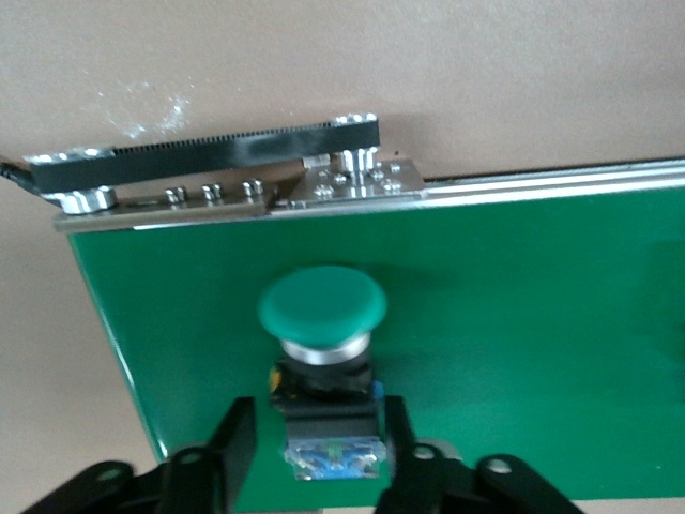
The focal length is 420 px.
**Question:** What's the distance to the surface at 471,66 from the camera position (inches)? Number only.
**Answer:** 7.2

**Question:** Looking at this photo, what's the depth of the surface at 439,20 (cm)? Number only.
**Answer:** 17.6

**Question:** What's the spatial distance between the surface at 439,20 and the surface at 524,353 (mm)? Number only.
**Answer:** 143

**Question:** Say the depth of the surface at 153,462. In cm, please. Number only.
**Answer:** 29.3

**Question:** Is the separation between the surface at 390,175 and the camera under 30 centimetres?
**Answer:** Yep.

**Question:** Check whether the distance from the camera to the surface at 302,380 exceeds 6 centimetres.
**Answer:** Yep.

